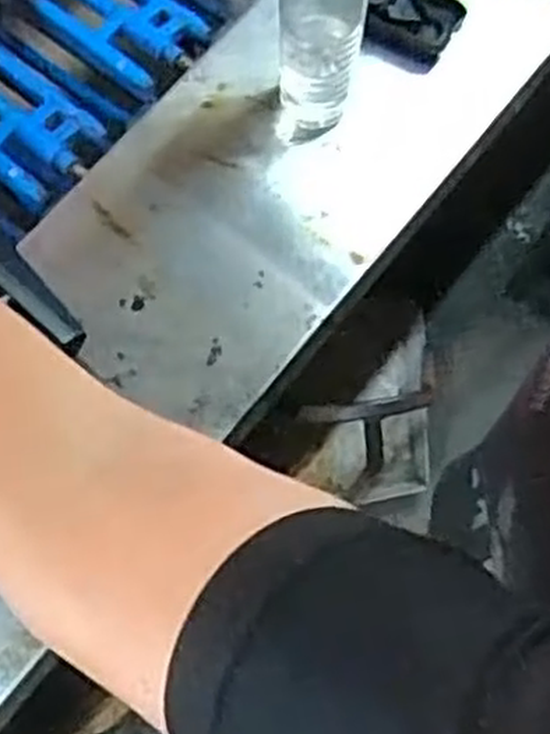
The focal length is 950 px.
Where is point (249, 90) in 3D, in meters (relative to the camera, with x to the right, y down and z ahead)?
(-0.022, -0.237, 0.802)

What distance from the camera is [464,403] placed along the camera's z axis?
1.486 metres

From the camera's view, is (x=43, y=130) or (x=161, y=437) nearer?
(x=161, y=437)

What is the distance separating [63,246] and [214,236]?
12.1 centimetres

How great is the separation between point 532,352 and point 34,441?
1305 millimetres

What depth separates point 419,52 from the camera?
0.799 m

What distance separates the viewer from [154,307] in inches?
28.48

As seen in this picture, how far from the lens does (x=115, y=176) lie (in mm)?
760

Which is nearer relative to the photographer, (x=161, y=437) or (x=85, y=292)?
(x=161, y=437)

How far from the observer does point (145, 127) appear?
2.524 ft

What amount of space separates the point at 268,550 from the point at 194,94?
2.020 feet

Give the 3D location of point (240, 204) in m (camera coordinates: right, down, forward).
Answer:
(-0.027, -0.130, 0.756)

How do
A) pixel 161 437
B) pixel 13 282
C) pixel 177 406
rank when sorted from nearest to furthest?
pixel 161 437 → pixel 13 282 → pixel 177 406

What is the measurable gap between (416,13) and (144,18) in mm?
246

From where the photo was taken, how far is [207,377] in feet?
2.353

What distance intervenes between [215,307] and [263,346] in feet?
0.155

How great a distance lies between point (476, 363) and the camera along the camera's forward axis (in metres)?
1.483

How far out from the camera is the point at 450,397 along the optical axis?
4.854 ft

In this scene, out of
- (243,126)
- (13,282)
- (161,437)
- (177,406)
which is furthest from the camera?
(243,126)

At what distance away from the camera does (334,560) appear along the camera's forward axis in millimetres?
241

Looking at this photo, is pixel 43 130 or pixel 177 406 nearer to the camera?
pixel 177 406

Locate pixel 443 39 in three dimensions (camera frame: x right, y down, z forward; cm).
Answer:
(14.2, -27.7, 79.8)

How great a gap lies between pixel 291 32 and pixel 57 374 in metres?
0.442
